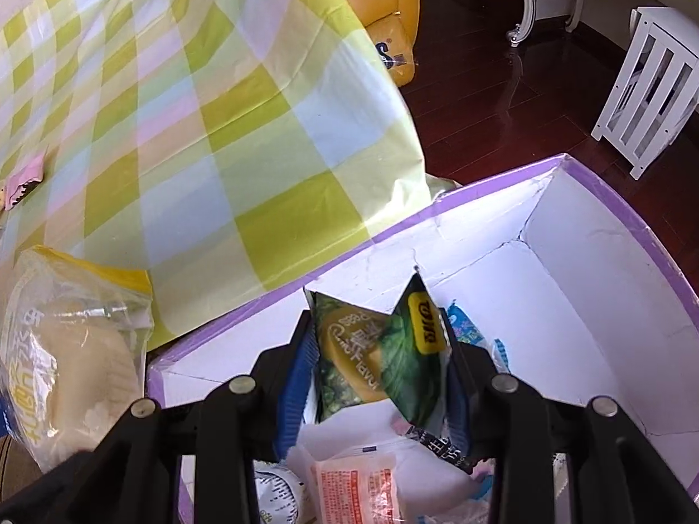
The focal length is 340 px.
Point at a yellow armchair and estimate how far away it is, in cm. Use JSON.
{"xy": [383, 3], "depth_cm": 79.1}
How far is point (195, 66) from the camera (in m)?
0.236
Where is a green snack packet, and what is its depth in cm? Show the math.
Location: (411, 342)
Endpoints: (380, 350), (444, 354)
Size in pixels = sqrt((444 - 380)^2 + (354 - 350)^2) = 64 px
Physical size: about 1.8 cm
Depth = focal length * physical size / size in pixels = 340 * 1.8 / 64 = 9.6 cm
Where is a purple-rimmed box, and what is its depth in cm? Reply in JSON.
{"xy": [554, 267], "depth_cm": 26.6}
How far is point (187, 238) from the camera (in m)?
0.162
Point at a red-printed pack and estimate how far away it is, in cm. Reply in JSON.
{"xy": [355, 488], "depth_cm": 16.9}
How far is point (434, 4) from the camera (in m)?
1.440
